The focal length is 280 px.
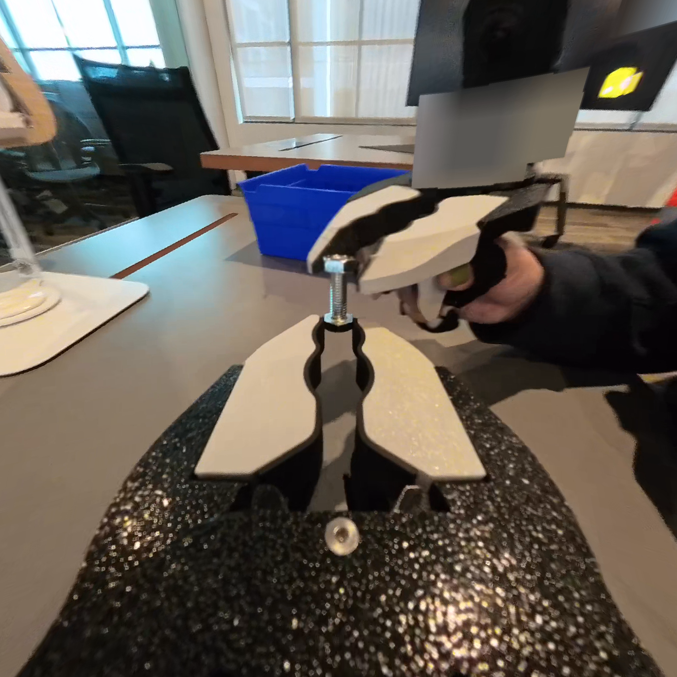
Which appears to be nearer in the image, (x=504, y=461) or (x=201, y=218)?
(x=504, y=461)

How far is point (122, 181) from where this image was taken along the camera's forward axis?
9.076 feet

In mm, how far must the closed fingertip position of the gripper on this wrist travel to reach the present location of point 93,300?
344

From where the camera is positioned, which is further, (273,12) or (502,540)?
(273,12)

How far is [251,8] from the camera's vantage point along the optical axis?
302.4cm

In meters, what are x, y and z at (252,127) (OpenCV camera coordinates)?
(-1.093, -2.698, 3.631)

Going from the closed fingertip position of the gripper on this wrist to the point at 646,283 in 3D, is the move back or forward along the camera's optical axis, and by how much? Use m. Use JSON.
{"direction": "forward", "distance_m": 0.083}

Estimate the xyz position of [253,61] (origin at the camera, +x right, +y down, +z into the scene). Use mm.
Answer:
(-987, -3207, 3293)

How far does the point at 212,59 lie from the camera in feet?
10.85

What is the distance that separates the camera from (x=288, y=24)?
119.81 inches

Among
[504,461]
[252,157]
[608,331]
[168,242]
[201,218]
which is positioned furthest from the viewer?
[252,157]

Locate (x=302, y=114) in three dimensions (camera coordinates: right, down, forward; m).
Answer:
(-0.440, -2.759, 3.491)

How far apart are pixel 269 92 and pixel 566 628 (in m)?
4.62

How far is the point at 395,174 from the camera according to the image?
497 mm

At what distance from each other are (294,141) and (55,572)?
126.5 cm

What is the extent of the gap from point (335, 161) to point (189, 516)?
78.0 cm

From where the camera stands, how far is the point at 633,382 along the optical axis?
0.25 m

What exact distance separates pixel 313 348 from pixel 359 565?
67mm

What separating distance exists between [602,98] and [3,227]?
3216mm

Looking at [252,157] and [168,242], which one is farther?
[252,157]

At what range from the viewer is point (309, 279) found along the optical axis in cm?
39.2

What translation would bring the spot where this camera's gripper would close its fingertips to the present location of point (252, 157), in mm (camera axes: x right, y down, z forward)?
(-213, -440, 561)

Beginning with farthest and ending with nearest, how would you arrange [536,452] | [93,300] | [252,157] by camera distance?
[252,157] > [93,300] > [536,452]

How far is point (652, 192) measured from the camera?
3.13 meters

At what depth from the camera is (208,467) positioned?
0.06m

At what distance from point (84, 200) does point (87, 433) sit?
351.8 centimetres

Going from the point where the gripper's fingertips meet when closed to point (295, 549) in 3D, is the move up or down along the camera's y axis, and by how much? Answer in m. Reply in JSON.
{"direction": "down", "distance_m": 0.045}
